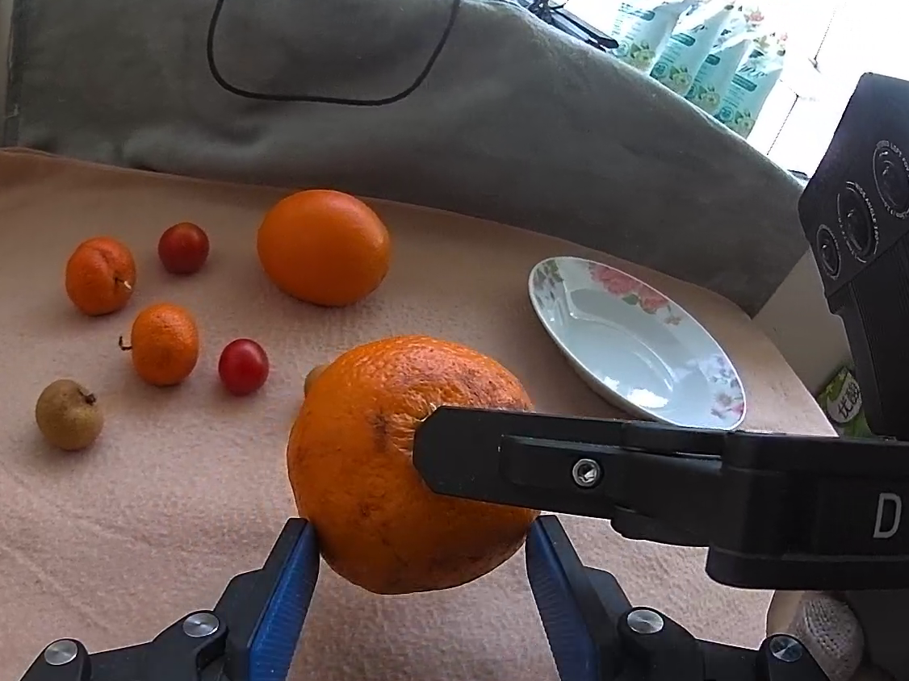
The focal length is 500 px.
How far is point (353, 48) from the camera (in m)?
0.27
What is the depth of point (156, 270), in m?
0.25
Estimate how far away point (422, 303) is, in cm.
30.5
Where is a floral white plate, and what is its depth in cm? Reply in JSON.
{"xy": [635, 340], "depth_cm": 35.5}
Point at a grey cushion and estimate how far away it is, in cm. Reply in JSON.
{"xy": [353, 130], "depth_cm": 30.9}
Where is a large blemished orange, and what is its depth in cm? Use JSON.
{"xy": [369, 477], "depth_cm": 11.0}
